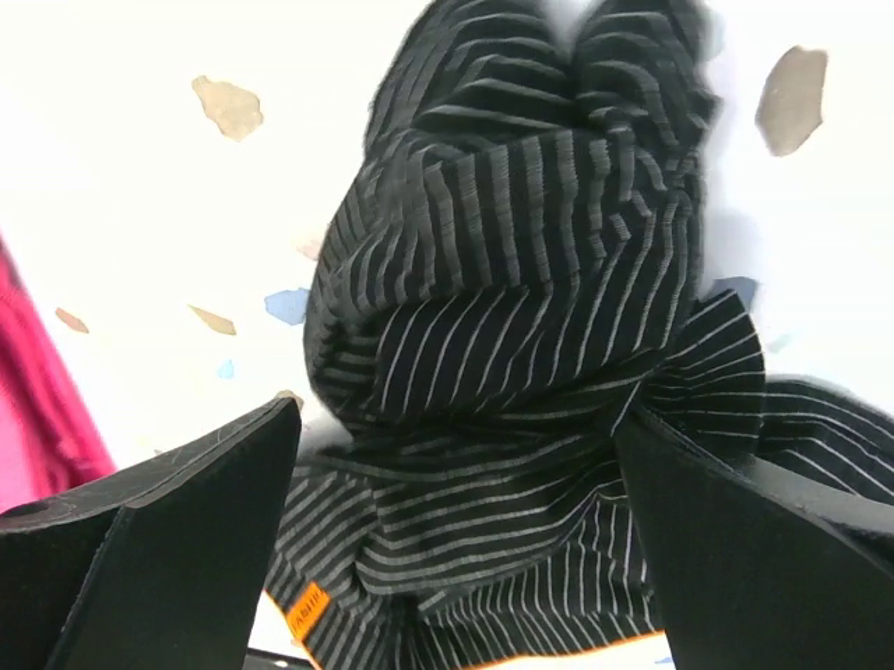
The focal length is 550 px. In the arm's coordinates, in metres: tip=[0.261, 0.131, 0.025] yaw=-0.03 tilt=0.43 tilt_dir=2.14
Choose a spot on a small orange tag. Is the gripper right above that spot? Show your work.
Small orange tag: pixel (305, 613)
Spot straight below the gripper: (452, 409)
Error right in the image ≈ -0.054 m
Error up in the image ≈ -0.097 m
Image right, in the arm's axes = (cos(yaw), sin(yaw)) = (cos(-0.03), sin(-0.03)) = (1.000, -0.030)
Image up, in the arm's axes = (-sin(yaw), cos(yaw)) = (0.030, 1.000)
Move = error right × image right + error up × image up = -0.054 × (1.000, -0.030) + (-0.097) × (0.030, 1.000) = (-0.057, -0.095) m
Target = tip + move = (0.261, 0.131) + (-0.057, -0.095) = (0.204, 0.036) m
Distance to move = √((-0.057)² + (-0.095)²) = 0.111 m
Lined up (within 0.02 m)? 0.111 ≥ 0.02, so no
